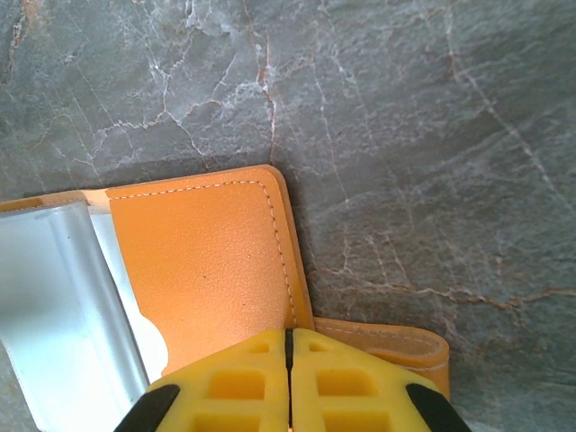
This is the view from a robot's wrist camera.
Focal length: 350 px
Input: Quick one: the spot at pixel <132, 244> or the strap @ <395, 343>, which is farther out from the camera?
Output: spot at pixel <132, 244>
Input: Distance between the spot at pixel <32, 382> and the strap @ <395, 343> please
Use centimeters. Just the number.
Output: 15.1
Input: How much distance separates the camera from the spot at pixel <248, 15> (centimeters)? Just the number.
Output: 7.7
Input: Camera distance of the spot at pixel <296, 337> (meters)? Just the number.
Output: 0.082
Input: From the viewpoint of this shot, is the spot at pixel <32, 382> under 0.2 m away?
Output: Yes.
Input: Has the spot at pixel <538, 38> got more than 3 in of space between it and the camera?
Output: No.
